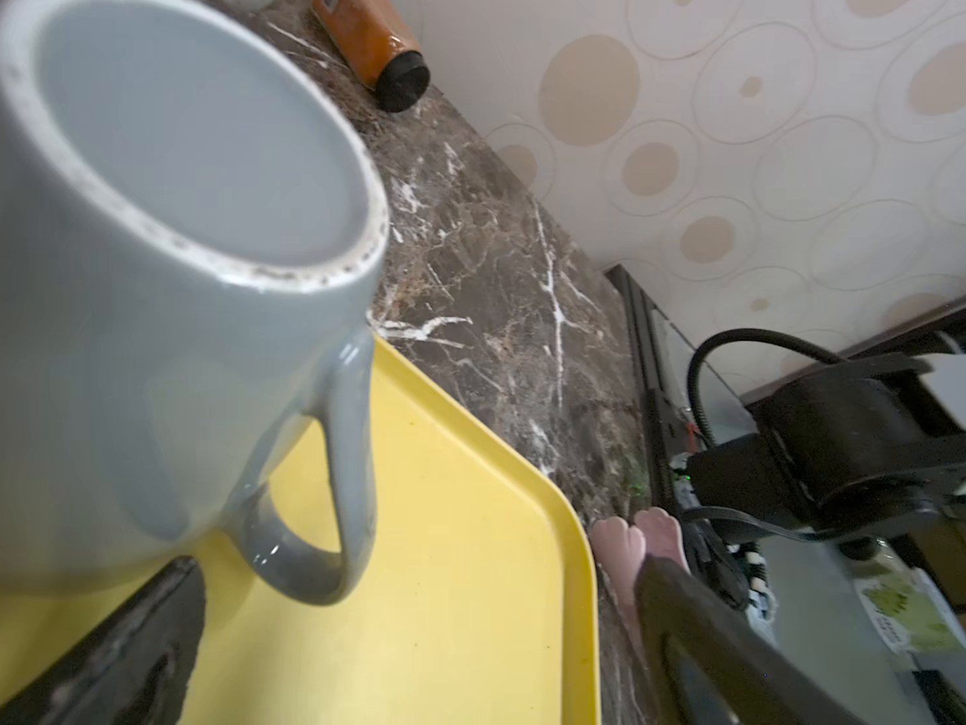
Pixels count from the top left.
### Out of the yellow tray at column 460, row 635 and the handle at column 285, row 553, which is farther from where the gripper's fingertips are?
The yellow tray

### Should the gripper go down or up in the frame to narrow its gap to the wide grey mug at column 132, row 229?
Up

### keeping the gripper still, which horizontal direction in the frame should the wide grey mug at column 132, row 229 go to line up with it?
Right

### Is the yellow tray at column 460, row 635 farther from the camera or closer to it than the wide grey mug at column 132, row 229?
Farther

